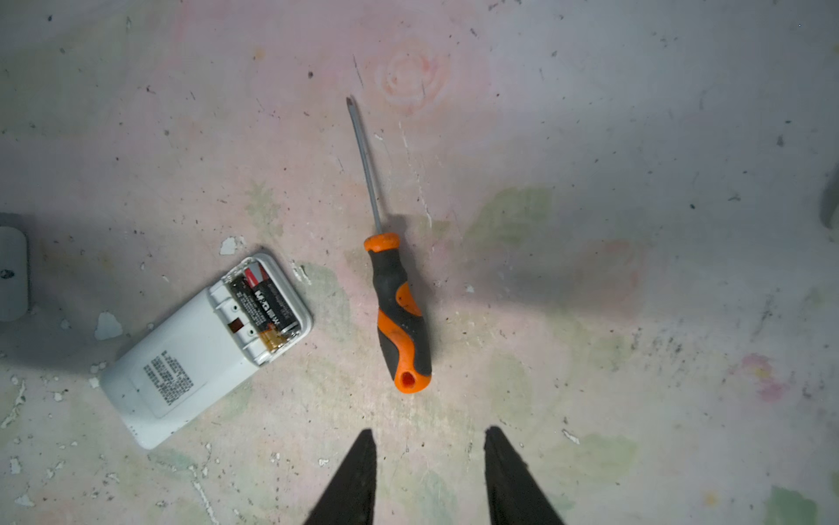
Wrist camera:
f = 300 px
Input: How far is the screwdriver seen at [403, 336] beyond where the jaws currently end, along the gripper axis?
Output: 5.9 centimeters
